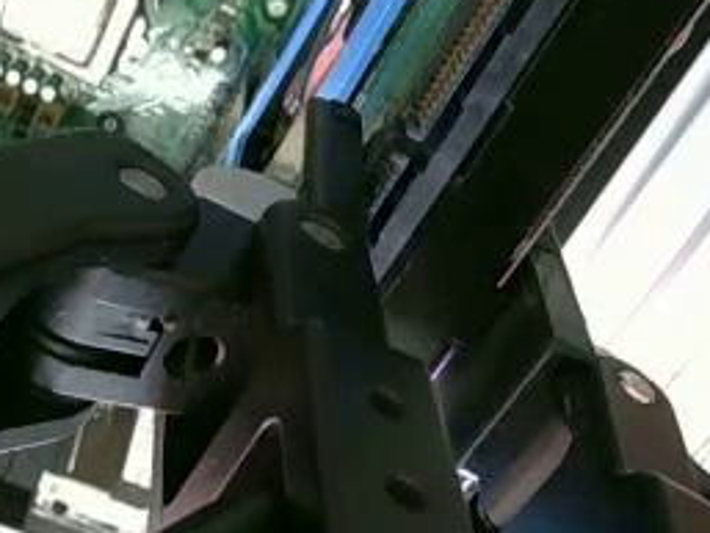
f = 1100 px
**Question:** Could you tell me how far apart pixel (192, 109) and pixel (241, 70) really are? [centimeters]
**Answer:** 2.7 cm

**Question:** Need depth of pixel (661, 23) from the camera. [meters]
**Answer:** 0.127 m

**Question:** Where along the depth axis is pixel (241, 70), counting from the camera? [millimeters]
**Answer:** 436 mm

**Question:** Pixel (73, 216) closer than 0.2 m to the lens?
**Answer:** yes

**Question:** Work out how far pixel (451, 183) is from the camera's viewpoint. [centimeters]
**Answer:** 14.0 cm

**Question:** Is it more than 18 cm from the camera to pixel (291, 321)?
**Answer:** no

